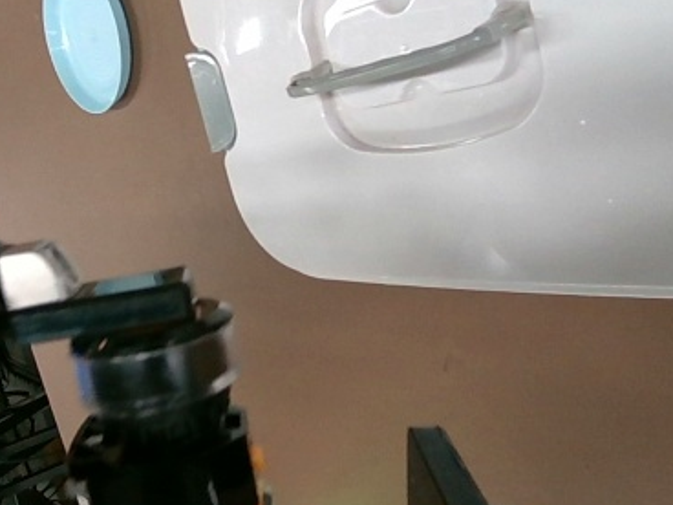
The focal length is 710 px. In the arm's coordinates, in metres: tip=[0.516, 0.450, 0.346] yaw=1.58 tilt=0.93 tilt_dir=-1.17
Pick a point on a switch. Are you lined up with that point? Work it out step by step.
Switch: at (170, 465)
Going straight down, the gripper lands at: (603, 198)
Error right in the image ≈ -0.015 m
Error up in the image ≈ -0.020 m
Image right, in the arm's axes = (cos(yaw), sin(yaw)) = (cos(1.58), sin(1.58)) = (-0.009, 1.000)
Image up, in the arm's axes = (-sin(yaw), cos(yaw)) = (-1.000, -0.009)
Move = error right × image right + error up × image up = -0.015 × (-0.009, 1.000) + (-0.020) × (-1.000, -0.009) = (0.020, -0.015) m
Goal = tip + move = (0.516, 0.450) + (0.020, -0.015) = (0.536, 0.435) m
Length of the move = √(0.020² + (-0.015)²) = 0.025 m
Lined up (within 0.02 m)? 0.025 ≥ 0.02, so no
